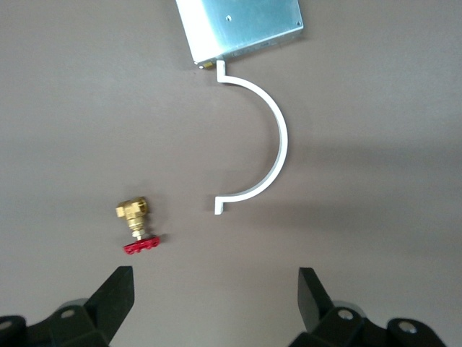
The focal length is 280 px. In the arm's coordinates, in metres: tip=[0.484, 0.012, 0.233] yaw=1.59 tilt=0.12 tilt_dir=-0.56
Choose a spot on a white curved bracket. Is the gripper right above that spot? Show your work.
White curved bracket: at (229, 198)
Where the gripper would land: (236, 190)
Error right in the image ~ -0.008 m
Error up in the image ~ -0.006 m
Image right, in the arm's axes = (cos(yaw), sin(yaw)) = (cos(1.59), sin(1.59)) = (-0.019, 1.000)
Image up, in the arm's axes = (-sin(yaw), cos(yaw)) = (-1.000, -0.019)
Move = error right * image right + error up * image up = -0.008 * (-0.019, 1.000) + (-0.006) * (-1.000, -0.019) = (0.006, -0.008) m
New position = tip + move = (0.484, 0.012) + (0.006, -0.008) = (0.490, 0.004) m
Distance to move = sqrt(0.006**2 + (-0.008)**2) = 0.010 m
Lined up (within 0.02 m)? 0.010 < 0.02, so yes
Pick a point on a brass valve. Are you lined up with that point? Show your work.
Brass valve: at (132, 210)
Where the gripper would land: (236, 190)
Error right in the image ~ -0.145 m
Error up in the image ~ -0.024 m
Image right, in the arm's axes = (cos(yaw), sin(yaw)) = (cos(1.59), sin(1.59)) = (-0.019, 1.000)
Image up, in the arm's axes = (-sin(yaw), cos(yaw)) = (-1.000, -0.019)
Move = error right * image right + error up * image up = -0.145 * (-0.019, 1.000) + (-0.024) * (-1.000, -0.019) = (0.027, -0.145) m
New position = tip + move = (0.484, 0.012) + (0.027, -0.145) = (0.511, -0.133) m
Distance to move = sqrt(0.027**2 + (-0.145)**2) = 0.147 m
Lined up (within 0.02 m)? 0.147 >= 0.02, so no
